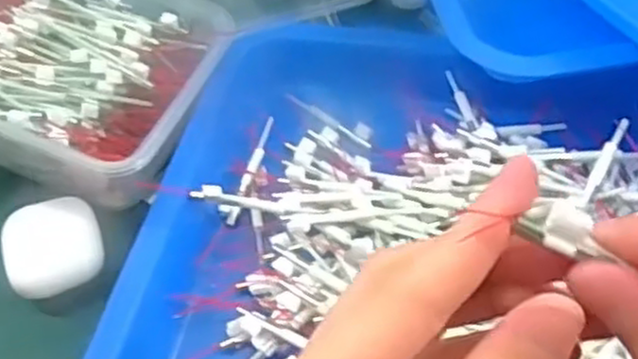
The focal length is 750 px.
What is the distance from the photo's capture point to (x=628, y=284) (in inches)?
6.24

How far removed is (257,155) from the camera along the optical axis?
379mm

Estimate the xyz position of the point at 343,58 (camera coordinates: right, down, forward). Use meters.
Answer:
(0.014, -0.068, 0.417)

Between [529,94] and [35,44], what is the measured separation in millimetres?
259

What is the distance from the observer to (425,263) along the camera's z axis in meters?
0.165

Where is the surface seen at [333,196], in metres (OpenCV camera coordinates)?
(0.007, 0.008, 0.348)

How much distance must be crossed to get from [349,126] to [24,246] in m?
0.174

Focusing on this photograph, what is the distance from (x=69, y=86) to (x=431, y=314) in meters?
0.266

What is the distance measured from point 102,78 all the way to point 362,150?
0.138 meters

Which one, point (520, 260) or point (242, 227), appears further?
point (242, 227)

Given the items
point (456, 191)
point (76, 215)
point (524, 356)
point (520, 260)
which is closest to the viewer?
point (524, 356)

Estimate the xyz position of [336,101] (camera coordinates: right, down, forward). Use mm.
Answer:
(9, -43, 410)

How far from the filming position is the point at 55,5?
39.0 centimetres

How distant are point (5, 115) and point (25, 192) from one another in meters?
0.085

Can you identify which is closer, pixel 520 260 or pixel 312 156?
pixel 520 260

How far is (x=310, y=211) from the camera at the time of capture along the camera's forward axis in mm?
345

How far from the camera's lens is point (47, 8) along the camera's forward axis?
38.9 cm

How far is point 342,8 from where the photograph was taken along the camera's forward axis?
1.492 ft

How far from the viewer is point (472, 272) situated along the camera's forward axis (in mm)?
167

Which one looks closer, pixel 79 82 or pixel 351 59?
pixel 79 82

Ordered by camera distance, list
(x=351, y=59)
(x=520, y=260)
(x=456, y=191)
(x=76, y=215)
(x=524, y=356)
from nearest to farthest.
(x=524, y=356) < (x=520, y=260) < (x=456, y=191) < (x=76, y=215) < (x=351, y=59)

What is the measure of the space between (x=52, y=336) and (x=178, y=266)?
3.25 inches

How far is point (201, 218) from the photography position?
362 mm
